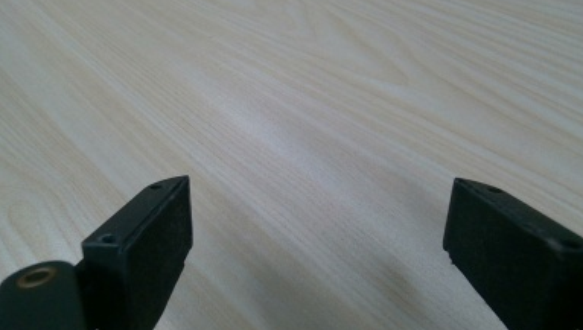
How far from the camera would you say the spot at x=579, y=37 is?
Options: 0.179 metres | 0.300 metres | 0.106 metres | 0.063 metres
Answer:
0.179 metres
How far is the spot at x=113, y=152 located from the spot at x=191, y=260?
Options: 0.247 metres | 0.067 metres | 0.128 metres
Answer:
0.067 metres
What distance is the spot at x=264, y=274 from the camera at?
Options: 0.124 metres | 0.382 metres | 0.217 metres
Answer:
0.124 metres
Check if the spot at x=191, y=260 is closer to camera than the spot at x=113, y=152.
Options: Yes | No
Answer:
Yes
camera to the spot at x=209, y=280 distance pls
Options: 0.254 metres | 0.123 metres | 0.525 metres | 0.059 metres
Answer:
0.123 metres
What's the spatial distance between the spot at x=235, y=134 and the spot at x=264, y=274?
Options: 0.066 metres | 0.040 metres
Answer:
0.066 metres
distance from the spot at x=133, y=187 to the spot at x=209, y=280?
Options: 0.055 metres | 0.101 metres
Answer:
0.055 metres
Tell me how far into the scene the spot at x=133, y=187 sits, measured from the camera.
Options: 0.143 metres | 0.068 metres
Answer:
0.143 metres
